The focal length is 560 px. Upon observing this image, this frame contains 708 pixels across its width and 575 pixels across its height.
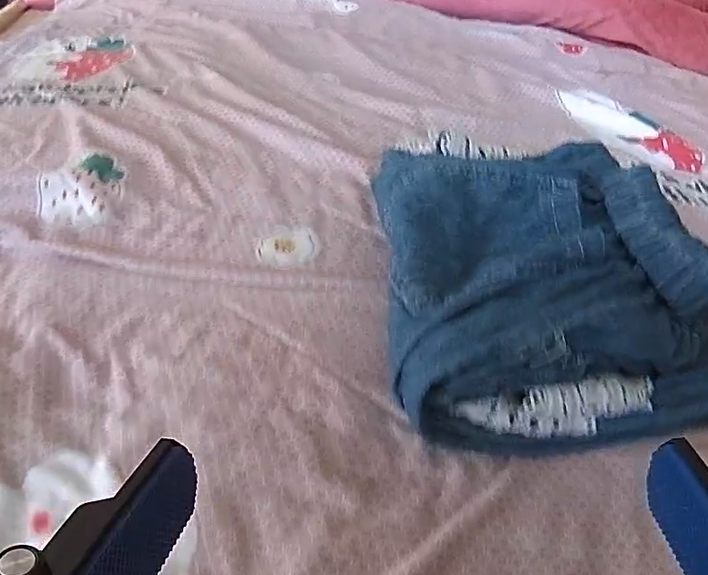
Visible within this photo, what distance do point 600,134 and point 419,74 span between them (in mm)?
184

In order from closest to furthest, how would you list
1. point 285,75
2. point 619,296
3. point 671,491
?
point 671,491 < point 619,296 < point 285,75

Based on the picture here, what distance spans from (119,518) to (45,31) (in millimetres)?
750

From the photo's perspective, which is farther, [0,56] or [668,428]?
[0,56]

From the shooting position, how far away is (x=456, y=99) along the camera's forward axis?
495 millimetres

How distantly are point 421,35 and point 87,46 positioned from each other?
390 mm

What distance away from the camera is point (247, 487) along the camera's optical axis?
0.20 meters

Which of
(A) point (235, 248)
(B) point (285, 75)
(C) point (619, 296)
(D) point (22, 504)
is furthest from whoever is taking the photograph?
(B) point (285, 75)

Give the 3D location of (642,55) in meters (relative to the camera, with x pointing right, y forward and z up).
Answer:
(0.409, 0.683, 0.341)

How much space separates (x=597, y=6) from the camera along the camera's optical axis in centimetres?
68.1

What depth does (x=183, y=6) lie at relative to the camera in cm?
64.0

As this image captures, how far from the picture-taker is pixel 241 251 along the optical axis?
1.017ft

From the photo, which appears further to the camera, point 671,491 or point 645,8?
point 645,8

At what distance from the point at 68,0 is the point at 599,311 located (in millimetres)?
856

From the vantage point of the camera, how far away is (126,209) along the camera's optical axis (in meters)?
0.33

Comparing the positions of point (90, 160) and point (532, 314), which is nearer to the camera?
point (532, 314)

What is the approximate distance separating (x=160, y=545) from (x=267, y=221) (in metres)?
0.26

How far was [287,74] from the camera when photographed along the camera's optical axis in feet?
1.63

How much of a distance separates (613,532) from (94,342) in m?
0.24

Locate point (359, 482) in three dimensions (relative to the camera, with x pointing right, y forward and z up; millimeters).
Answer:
(1, 203, -74)

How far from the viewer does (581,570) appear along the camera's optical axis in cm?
17.6

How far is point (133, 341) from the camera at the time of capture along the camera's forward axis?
0.815 ft

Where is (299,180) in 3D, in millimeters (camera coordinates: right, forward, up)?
(-37, 366, 70)
